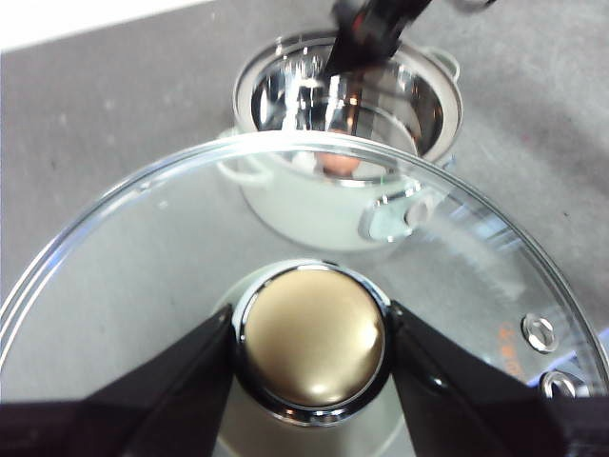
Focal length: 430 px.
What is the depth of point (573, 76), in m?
0.700
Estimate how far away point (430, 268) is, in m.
0.492
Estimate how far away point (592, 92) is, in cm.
67.8
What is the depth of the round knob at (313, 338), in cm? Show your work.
Physical size ≈ 3.4 cm
Edge pixels: (313, 268), (313, 407)
Apparent size = 407 − 268 = 139 px
Distance from the camera = focal length × physical size ÷ apparent size = 430 × 3.4 ÷ 139 = 10.5 cm
